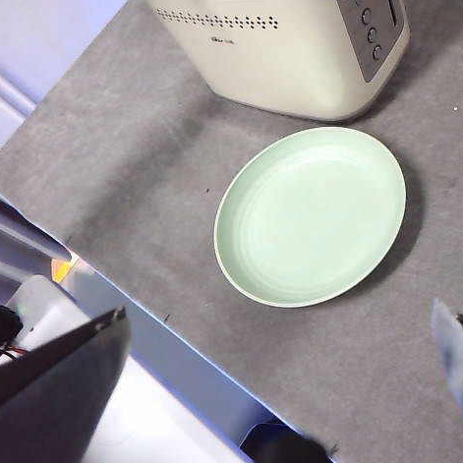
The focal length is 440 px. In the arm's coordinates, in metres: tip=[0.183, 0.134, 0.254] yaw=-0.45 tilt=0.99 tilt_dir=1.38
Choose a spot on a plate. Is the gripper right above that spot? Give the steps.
Plate: pixel (310, 216)
Spot straight below the gripper: (403, 441)
Offset right in the picture ≈ -0.063 m
Offset up in the picture ≈ 0.209 m
Picture right, in the arm's axes = (cos(yaw), sin(yaw)) = (cos(-0.45), sin(-0.45)) = (0.900, -0.435)
Picture up, in the arm's axes = (-sin(yaw), cos(yaw)) = (0.435, 0.900)
Move = offset right × picture right + offset up × picture up = -0.063 × (0.900, -0.435) + 0.209 × (0.435, 0.900) = (0.034, 0.216) m
New position = tip + move = (0.183, 0.134) + (0.034, 0.216) = (0.217, 0.350) m
Length of the move = √(0.034² + 0.216²) = 0.219 m
Lined up (within 0.02 m)? 0.219 ≥ 0.02, so no
